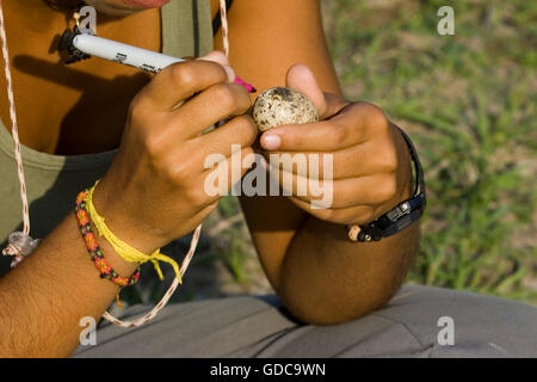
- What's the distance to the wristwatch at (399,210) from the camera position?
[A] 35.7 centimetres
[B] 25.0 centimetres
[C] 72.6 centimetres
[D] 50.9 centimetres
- [C]
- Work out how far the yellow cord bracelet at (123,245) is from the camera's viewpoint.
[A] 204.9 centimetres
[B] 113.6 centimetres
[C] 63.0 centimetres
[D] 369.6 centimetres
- [C]
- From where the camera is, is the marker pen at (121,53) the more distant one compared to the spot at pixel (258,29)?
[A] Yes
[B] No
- [B]
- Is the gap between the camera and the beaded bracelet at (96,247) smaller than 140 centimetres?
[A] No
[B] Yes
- [B]
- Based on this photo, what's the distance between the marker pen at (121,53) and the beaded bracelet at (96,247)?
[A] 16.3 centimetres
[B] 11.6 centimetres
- [B]
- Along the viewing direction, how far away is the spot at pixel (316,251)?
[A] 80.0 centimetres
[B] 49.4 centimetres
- [A]
